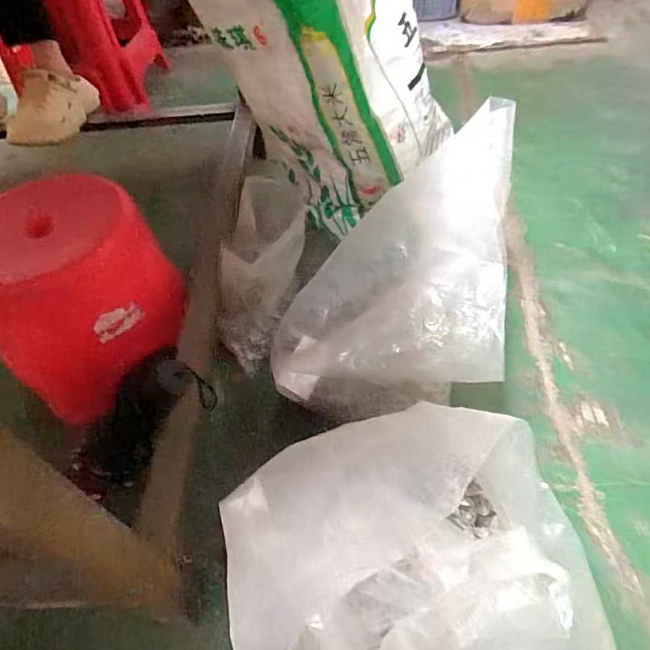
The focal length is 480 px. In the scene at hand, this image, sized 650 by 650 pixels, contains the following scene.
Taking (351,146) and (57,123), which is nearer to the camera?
(351,146)

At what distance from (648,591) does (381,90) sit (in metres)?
0.676

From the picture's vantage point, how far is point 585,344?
0.752m

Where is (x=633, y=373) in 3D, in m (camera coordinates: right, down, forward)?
(0.452, 0.072, 0.708)

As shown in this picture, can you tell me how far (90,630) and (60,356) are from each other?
13.23 inches

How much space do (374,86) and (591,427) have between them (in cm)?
54.2

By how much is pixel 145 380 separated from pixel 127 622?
29.8cm

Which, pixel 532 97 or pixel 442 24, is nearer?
pixel 532 97

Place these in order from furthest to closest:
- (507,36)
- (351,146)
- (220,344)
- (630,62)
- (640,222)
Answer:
1. (507,36)
2. (630,62)
3. (640,222)
4. (220,344)
5. (351,146)

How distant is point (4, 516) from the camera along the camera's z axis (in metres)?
0.607

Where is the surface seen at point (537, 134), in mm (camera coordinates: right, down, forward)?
(482, -431, 1096)

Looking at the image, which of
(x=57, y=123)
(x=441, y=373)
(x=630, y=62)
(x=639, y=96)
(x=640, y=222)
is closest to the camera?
(x=441, y=373)

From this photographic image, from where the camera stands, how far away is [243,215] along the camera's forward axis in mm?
826

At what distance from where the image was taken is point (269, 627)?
28.9cm

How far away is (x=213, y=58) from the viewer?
5.241 ft

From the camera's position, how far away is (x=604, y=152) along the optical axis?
104.4cm

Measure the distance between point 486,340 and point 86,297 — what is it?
0.503 metres

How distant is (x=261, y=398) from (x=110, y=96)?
1129 mm

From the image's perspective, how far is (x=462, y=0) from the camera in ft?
4.812

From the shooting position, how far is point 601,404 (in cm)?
68.8

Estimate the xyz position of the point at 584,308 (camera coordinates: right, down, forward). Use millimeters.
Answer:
(430, -28, 799)

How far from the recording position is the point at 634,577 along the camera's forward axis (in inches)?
22.00

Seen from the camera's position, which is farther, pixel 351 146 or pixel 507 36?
pixel 507 36
